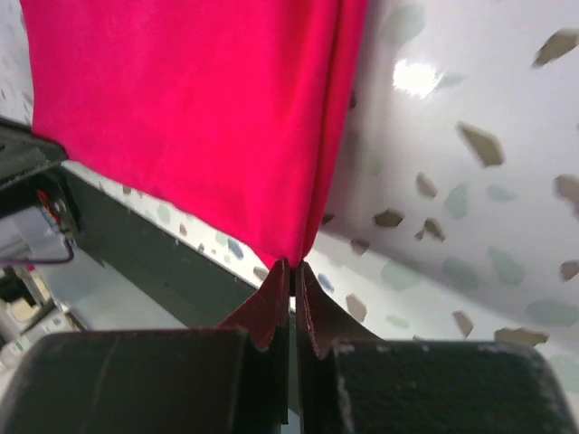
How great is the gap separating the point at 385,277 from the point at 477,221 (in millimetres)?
52

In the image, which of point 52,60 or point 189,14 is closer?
point 189,14

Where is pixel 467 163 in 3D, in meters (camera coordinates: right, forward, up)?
(0.056, 0.117, 0.020)

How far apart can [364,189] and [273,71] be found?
5.9cm

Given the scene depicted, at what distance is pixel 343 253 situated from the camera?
0.568ft

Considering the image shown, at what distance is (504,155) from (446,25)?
0.042m

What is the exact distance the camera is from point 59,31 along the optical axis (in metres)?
0.216

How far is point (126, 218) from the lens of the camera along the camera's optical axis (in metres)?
0.320

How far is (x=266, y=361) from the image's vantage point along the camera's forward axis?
0.148ft

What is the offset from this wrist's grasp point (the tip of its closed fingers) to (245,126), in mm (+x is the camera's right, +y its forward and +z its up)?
(-22, 10, 61)

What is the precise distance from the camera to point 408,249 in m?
0.148

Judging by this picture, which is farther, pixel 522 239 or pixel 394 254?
pixel 394 254

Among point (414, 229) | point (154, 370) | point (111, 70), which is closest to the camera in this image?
point (154, 370)

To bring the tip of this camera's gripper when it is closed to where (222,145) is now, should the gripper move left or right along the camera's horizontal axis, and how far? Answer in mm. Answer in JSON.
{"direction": "left", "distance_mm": 35}

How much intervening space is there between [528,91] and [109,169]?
23.6 cm

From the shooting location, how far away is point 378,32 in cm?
11.4

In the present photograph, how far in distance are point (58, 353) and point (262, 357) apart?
0.074ft

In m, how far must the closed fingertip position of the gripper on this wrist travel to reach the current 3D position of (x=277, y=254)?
0.018

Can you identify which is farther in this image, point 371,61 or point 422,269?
point 422,269

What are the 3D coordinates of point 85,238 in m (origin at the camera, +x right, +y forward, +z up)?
(-0.251, 0.419, -0.018)

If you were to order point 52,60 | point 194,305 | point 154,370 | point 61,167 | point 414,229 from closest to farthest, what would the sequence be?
point 154,370
point 414,229
point 52,60
point 194,305
point 61,167

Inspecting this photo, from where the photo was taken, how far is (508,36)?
0.094m

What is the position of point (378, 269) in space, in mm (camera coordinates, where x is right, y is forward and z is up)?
(38, 164, -22)

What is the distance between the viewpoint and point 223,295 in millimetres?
269

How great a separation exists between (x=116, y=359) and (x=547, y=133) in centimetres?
11.6

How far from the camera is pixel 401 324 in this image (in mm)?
172

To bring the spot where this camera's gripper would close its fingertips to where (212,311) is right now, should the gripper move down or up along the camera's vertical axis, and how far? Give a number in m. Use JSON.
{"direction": "down", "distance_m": 0.056}
